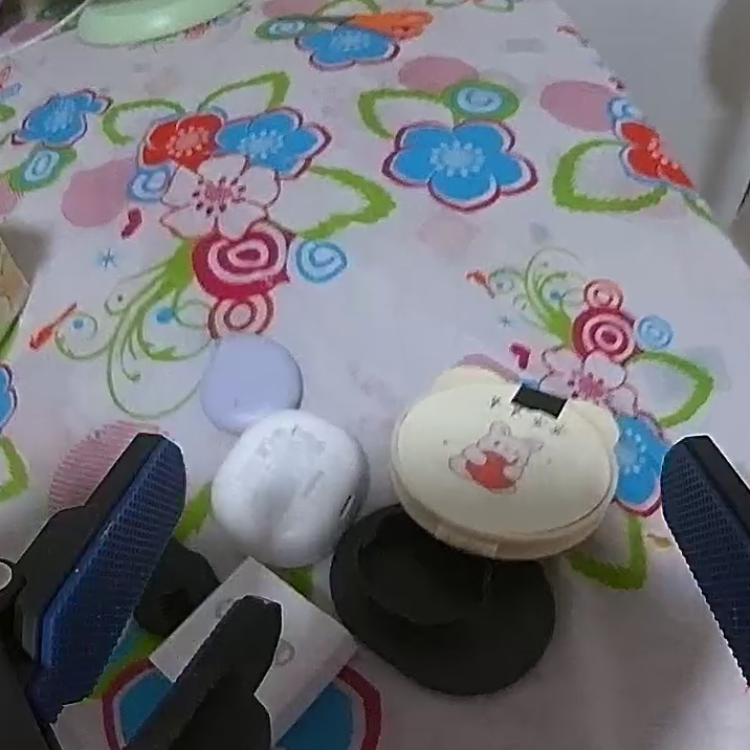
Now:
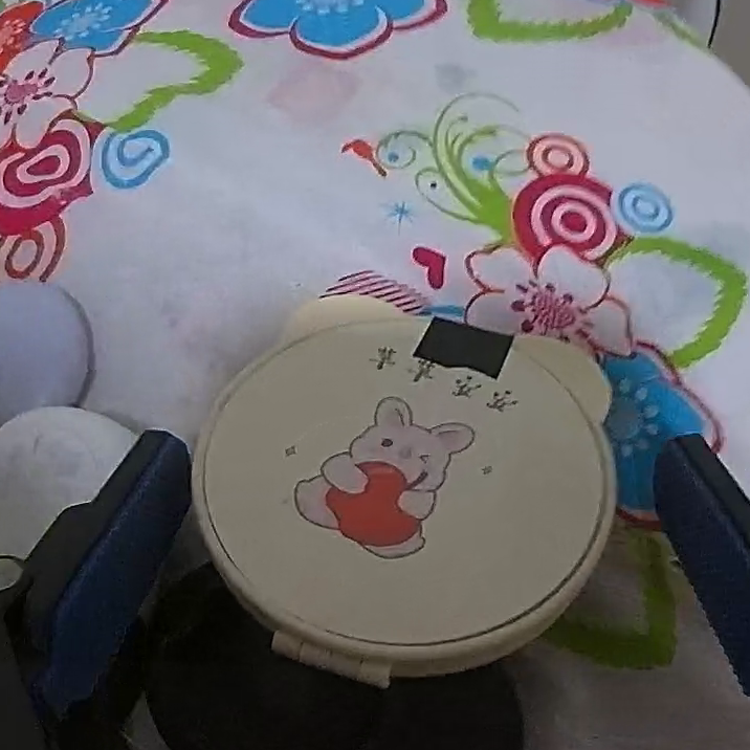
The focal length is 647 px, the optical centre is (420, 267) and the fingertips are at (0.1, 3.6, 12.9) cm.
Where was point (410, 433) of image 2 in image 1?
[509, 439]
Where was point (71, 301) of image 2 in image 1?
[286, 352]
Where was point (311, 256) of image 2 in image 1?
[446, 342]
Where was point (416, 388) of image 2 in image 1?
[512, 418]
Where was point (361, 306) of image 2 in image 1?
[480, 373]
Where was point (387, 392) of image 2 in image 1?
[496, 418]
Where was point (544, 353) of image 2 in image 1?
[584, 409]
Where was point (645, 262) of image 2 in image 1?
[650, 365]
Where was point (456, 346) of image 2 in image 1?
[534, 400]
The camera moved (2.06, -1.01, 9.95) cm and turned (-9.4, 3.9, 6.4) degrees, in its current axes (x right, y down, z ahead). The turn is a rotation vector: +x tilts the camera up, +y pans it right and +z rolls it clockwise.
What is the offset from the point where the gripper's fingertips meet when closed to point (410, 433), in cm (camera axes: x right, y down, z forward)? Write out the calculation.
In image 1: (509, 439)
Lens distortion: small
Without the rotation = (509, 439) rotated by (9.4, -3.9, -6.4) degrees = (475, 320)
Shift in y = 320 - 433 = -113 px
Pixels from centre = 320 - 267 = 53 px
Depth = (focal length * move down - pixels from centre * move ahead) / shift = (647 * (-1.01) - 53 * 9.95) / (-113) = (-653.47 - 527.35) / (-113) = -1180.82 / (-113) = 10.4 cm
Right of the camera = (x - centre x) * depth / focal length = (410 - 420) * 10.4 / 647 = -0.2 cm
Down from the camera = (y - centre y) * depth / focal length = (433 - 267) * 10.4 / 647 = 2.7 cm
Offset = (right, down, depth) - fingertips = (-0.2, 2.7, 10.4) - (0.1, 3.6, 12.9) = (-0.3, -0.9, -2.5) cm
Between the fingers? maybe
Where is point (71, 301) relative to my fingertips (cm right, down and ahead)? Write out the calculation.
In image 1: (286, 352)
Lens distortion: too large to triangulate
Depth by eye ≈ 14.6 cm
Right of the camera ≈ -8.8 cm
Down from the camera ≈ 0.9 cm
Offset = (right, down, depth) - fingertips = (-8.8, 0.9, 14.6) - (0.1, 3.6, 12.9) = (-8.9, -2.7, 1.7) cm
Between the fingers? no
